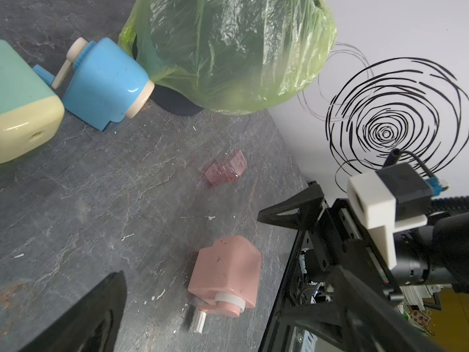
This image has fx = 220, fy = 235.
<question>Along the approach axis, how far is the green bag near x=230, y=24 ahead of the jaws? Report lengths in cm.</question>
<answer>Looks like 16.7 centimetres.</answer>
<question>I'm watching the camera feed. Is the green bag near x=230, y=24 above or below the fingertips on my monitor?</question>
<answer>The green bag near x=230, y=24 appears above the fingertips in the photo.</answer>
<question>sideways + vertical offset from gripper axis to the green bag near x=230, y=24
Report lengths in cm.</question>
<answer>The gripper should go 0.3 centimetres right and 9.6 centimetres up.</answer>
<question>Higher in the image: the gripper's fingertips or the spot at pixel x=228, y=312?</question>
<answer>The gripper's fingertips are higher in the image.</answer>
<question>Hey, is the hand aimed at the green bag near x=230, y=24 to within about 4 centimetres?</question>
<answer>no</answer>
